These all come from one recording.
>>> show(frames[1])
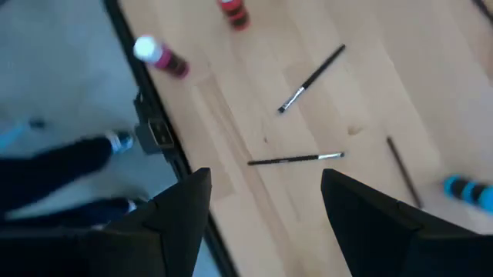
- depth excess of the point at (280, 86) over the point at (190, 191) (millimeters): 291
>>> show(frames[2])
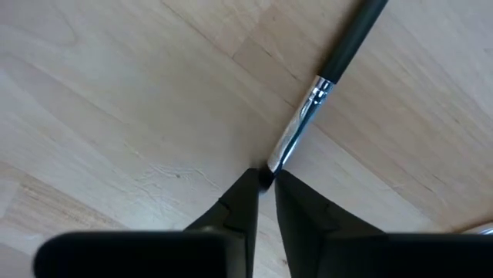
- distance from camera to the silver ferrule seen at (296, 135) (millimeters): 105
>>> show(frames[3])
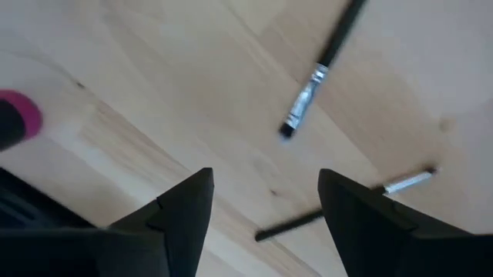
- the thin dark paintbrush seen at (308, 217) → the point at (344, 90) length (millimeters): 98
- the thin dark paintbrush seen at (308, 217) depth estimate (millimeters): 190
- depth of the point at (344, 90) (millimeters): 155
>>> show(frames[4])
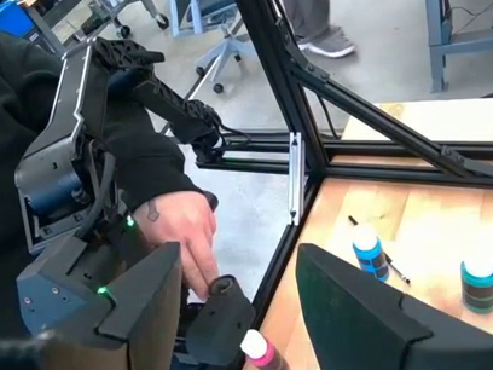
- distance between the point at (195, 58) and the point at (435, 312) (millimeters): 3281
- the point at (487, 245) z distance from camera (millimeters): 531
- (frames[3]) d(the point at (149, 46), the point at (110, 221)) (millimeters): 138
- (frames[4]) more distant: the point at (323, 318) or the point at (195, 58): point at (195, 58)
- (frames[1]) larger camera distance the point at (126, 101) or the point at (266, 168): point at (126, 101)
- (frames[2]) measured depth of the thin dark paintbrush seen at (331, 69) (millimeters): 94
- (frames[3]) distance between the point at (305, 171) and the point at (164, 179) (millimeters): 101
